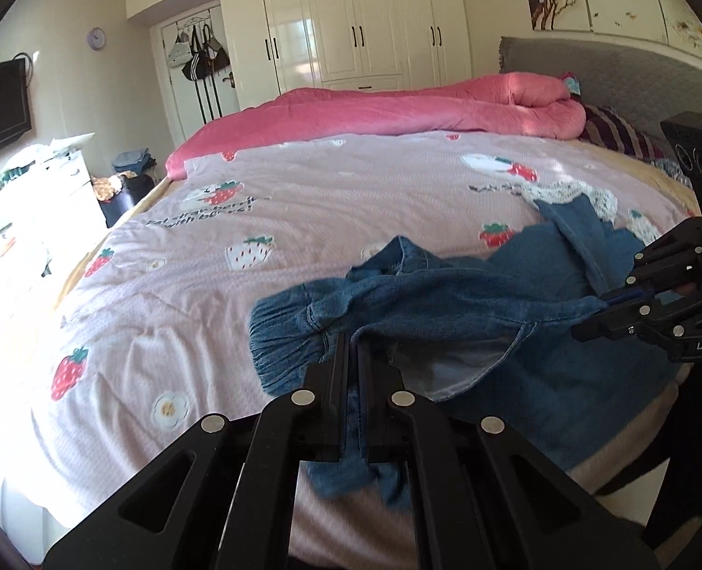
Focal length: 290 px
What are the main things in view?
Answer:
Bed, bedding, denim garment, black grippers, white wardrobe, hanging bags, wall clock
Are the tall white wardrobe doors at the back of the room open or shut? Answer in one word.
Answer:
Shut
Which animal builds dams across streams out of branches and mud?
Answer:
A beaver
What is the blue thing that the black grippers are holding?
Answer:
It is a piece of blue denim clothing.
How far is the rolled pink quilt at (444, 106) from me, looking through this camera in inches? No need to be exact. Number only.
Answer:
27
Does the pink strawberry-print bedspread at (303, 236) lie farther from the camera than point (541, 140)? Yes or no?
Answer:
no
